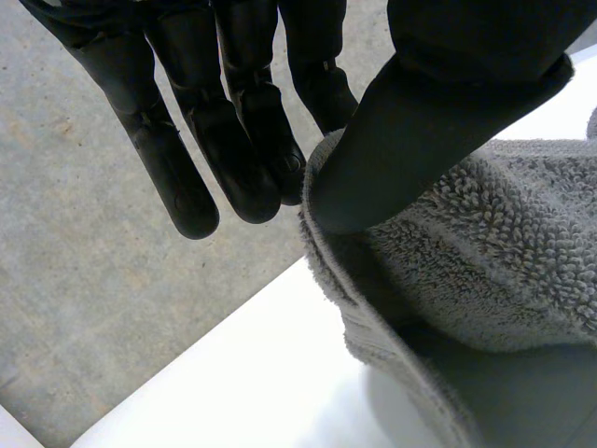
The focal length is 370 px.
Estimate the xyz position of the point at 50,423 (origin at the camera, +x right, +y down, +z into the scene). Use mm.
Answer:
(-391, 309, 572)

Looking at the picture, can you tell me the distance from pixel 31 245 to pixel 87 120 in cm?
21.4

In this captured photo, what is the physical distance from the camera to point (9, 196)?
550 millimetres

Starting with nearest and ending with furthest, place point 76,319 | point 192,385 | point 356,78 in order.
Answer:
1. point 192,385
2. point 76,319
3. point 356,78

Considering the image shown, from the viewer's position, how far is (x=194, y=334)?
634mm

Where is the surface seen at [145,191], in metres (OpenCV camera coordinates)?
(-0.257, -0.059, 0.608)

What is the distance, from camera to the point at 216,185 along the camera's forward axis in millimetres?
641

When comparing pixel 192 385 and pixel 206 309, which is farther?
pixel 206 309

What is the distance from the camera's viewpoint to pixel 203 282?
2.097 feet

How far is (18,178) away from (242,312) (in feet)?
1.32

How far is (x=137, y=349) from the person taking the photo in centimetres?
60.8

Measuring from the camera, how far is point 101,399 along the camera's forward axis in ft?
1.94

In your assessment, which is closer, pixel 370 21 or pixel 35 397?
pixel 35 397

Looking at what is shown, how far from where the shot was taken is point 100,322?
1.937ft

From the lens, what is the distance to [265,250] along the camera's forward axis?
0.67 meters

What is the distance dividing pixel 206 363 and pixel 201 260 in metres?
0.18

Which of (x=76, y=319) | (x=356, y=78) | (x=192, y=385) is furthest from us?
(x=356, y=78)

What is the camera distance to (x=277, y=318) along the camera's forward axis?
524mm

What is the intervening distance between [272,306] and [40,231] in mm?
379

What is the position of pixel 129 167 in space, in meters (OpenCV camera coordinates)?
(-0.280, -0.098, 0.600)

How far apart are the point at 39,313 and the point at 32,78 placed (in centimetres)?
36.2

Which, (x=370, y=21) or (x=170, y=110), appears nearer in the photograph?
(x=170, y=110)

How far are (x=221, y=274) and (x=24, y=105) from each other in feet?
1.32
